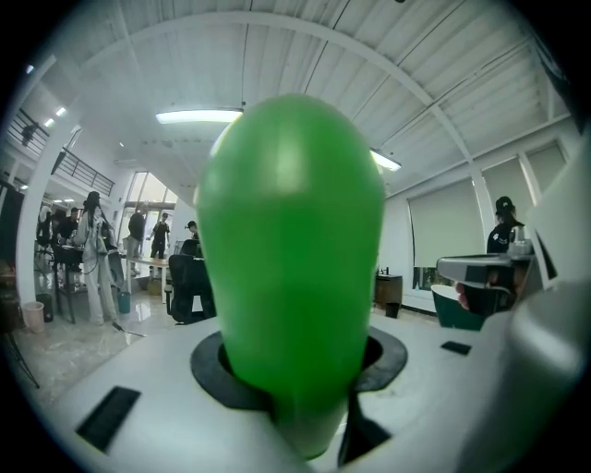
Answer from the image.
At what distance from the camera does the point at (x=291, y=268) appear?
around 4.1 inches
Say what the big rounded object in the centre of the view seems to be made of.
Smooth plastic or rubber.
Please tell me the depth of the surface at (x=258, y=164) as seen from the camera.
around 4.2 inches
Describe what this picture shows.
A fisheye view shows a large, rounded green object close to the camera, with several people, desks and a chair in a bright, high-ceilinged room behind it.
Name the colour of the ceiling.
The ceiling is white.
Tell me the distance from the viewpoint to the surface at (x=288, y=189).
around 4.2 inches
